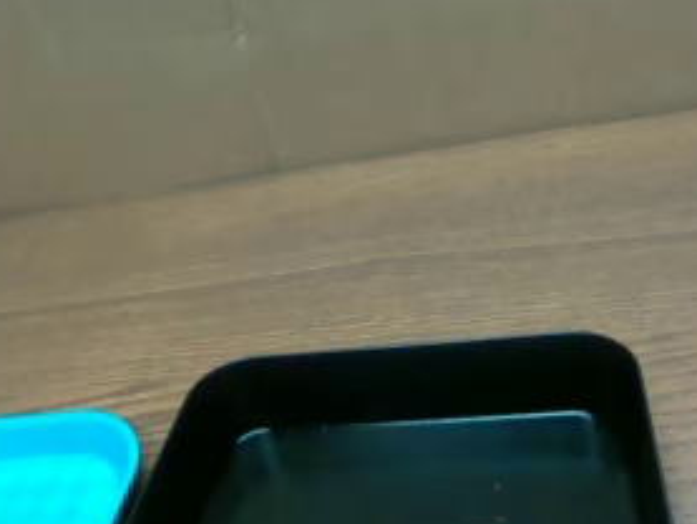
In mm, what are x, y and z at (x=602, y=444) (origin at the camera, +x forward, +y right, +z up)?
(336, 101, -72)

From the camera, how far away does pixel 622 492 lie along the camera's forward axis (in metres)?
0.31

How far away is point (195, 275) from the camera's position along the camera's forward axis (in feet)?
1.76

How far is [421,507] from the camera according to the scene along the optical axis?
1.085 feet

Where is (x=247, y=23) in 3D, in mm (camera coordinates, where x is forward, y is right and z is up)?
(582, -74, 173)

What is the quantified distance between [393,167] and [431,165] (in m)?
0.03

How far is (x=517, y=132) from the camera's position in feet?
2.00

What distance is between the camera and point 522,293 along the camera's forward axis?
0.44 meters

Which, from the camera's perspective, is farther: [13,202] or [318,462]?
[13,202]

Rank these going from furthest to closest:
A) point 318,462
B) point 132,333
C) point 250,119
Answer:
point 250,119
point 132,333
point 318,462

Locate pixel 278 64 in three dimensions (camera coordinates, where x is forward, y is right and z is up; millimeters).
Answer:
(598, -53, 147)

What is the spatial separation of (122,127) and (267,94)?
12.5 centimetres

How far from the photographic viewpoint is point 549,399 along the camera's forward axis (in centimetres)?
35.4

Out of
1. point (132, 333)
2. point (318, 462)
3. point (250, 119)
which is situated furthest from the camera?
point (250, 119)

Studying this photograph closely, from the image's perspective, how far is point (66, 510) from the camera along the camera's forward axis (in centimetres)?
37.1

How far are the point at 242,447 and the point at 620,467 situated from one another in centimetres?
16.3

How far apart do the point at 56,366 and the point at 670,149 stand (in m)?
0.41

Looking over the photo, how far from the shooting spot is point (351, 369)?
1.190 ft

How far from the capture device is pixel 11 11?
1.945ft

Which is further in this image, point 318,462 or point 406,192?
point 406,192

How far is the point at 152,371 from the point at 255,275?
96 mm

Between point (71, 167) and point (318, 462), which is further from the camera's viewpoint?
point (71, 167)

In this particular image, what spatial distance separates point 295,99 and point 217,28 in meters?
0.08
